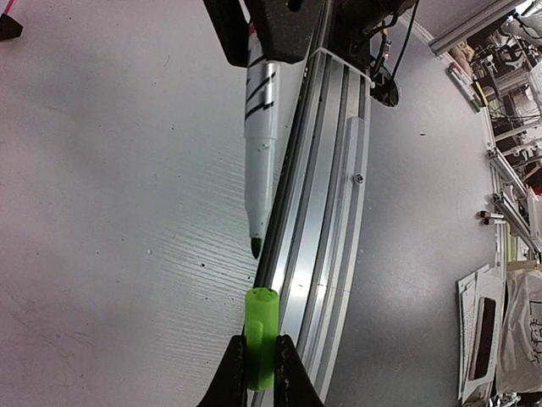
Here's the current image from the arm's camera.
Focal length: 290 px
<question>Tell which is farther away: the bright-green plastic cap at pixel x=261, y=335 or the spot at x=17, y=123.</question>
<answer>the spot at x=17, y=123</answer>
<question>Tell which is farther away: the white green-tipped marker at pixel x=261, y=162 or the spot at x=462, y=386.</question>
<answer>the spot at x=462, y=386</answer>
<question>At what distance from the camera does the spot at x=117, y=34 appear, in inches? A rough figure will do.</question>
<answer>9 in</answer>
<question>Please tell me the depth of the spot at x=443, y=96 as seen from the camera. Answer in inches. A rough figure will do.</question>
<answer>19 in</answer>
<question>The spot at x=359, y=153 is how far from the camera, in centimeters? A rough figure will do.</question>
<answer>32 cm</answer>
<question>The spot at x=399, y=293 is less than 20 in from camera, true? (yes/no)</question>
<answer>yes</answer>
